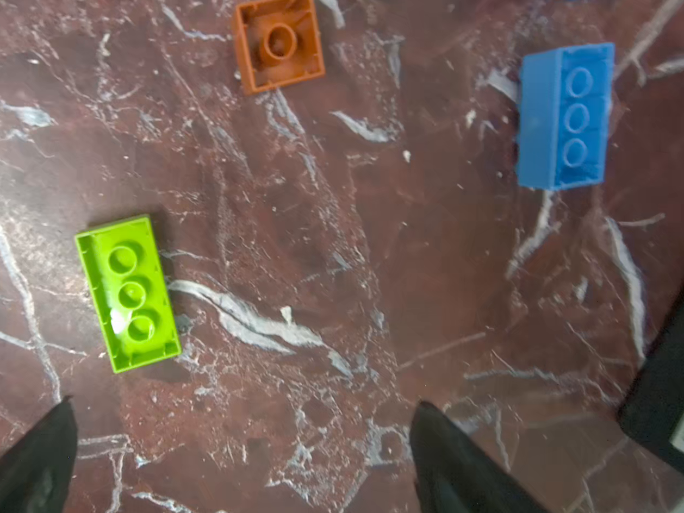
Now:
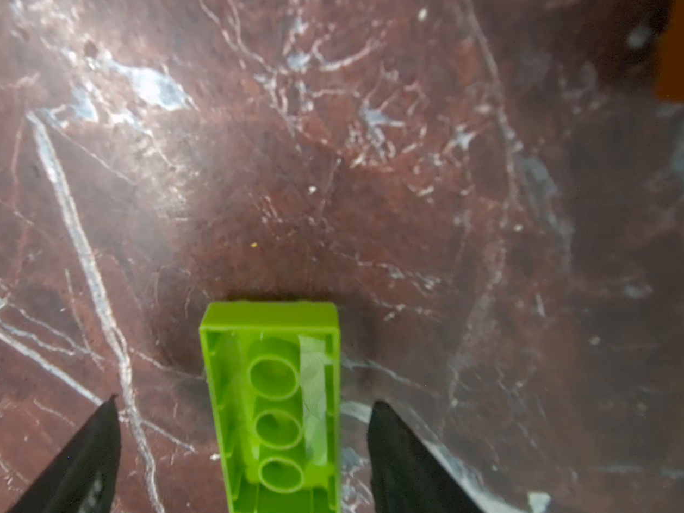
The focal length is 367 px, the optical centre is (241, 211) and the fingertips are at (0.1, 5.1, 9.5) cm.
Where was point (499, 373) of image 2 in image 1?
[242, 238]
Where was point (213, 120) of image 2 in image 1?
[67, 129]
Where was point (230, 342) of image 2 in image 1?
[94, 244]
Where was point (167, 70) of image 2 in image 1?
[38, 106]
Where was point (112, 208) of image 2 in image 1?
[12, 188]
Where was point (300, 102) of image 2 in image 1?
[110, 114]
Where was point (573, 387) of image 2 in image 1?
[275, 236]
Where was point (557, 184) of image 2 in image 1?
[231, 137]
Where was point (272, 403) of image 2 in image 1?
[125, 278]
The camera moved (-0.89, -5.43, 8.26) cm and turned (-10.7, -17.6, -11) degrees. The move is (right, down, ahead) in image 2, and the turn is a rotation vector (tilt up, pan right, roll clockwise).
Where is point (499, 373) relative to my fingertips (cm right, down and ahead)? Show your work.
Same point in image 1: (242, 238)
Lens distortion: small
Corrected for the turn = (242, 238) rotated by (10.7, 17.6, 11) degrees = (360, 180)
Parallax in y = 180 - 373 = -193 px
Pixels from centre = 180 - 211 = -31 px
Depth = (focal length * move down - pixels from centre * move ahead) / parallax = (367 * (-5.43) - (-31) * 8.26) / (-193) = (-1992.81 - (-256.06)) / (-193) = -1736.75 / (-193) = 9.0 cm
Right of the camera ≈ 6.3 cm
Down from the camera ≈ 3.7 cm
From the fingertips = (right, down, depth) - fingertips = (6.3, 3.7, 9.0) - (0.1, 5.1, 9.5) = (6.2, -1.4, -0.5) cm
Between the fingers? no
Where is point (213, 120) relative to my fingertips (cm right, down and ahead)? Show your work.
Same point in image 1: (67, 129)
Lens distortion: small, but non-square pixels can throw off triangulation
Estimated depth ≈ 8.2 cm
Right of the camera = (x - centre x) * depth / focal length = (213 - 241) * 8.2 / 367 = -0.6 cm
Down from the camera = (y - centre y) * depth / focal length = (120 - 211) * 8.2 / 367 = -2.0 cm
From the fingertips = (right, down, depth) - fingertips = (-0.6, -2.0, 8.2) - (0.1, 5.1, 9.5) = (-0.7, -7.1, -1.3) cm
Between the fingers? no
